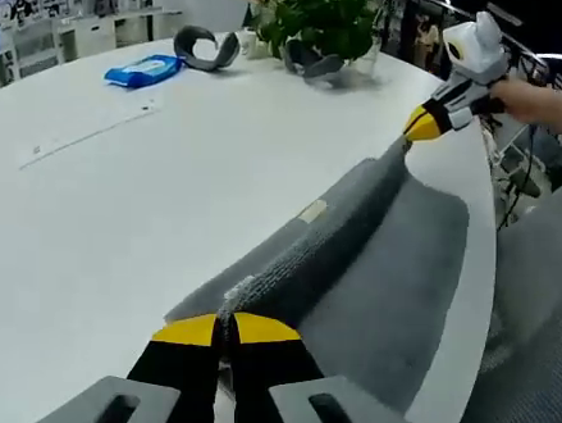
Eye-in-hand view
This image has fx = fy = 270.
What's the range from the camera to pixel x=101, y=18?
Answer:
169.8cm.
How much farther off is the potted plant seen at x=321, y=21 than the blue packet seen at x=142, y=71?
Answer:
9.6cm.
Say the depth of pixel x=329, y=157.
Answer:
38.1cm.
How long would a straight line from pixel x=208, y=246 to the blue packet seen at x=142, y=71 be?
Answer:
47.5cm.
